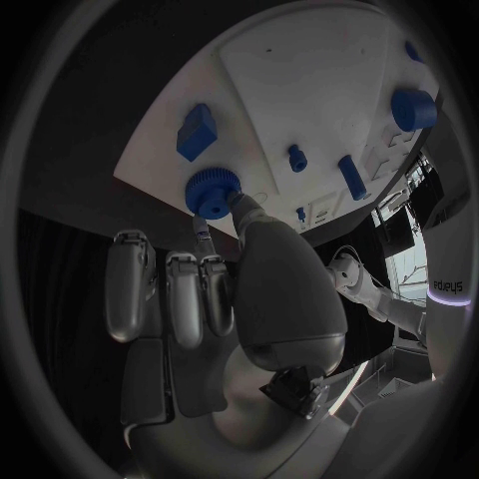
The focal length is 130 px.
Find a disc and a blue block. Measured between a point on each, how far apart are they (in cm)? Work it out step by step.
Disc: pixel (211, 193), depth ~ 11.9 cm
Blue block: pixel (195, 131), depth ~ 5.7 cm
Difference across the image ~ 1.0 cm
Depth difference = 11.9 - 5.7 = 6.2 cm
Distance = sqrt(difference across the image**2 + depth difference**2) = sqrt(1.0**2 + 6.2**2) = 6.3 cm
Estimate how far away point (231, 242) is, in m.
0.307
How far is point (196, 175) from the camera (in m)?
0.113
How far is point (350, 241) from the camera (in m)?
1.232
